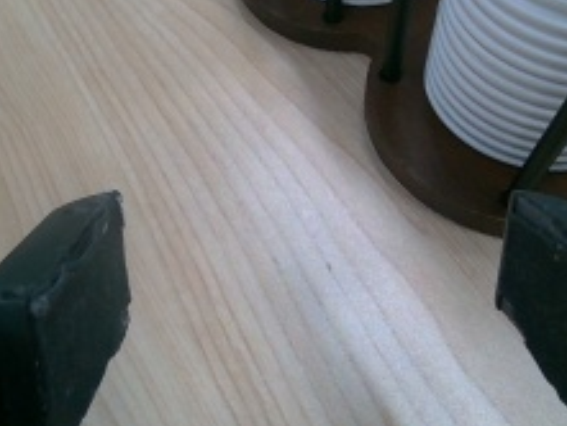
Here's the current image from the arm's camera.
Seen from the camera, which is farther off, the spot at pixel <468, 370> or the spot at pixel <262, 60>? the spot at pixel <262, 60>
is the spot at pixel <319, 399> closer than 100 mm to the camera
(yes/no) no
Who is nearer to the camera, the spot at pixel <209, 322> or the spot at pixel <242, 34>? the spot at pixel <209, 322>
